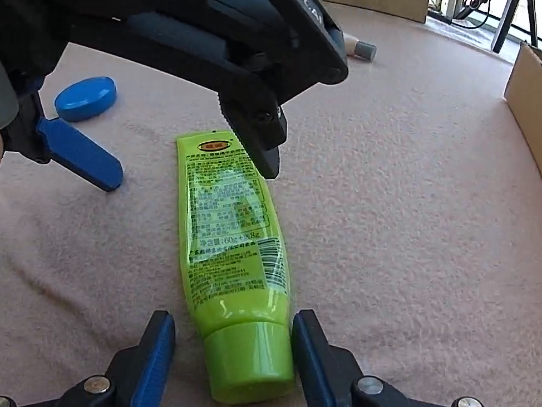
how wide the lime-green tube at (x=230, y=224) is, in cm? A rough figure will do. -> 4 cm.
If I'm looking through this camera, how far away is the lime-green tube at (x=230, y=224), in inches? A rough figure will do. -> 5 in.
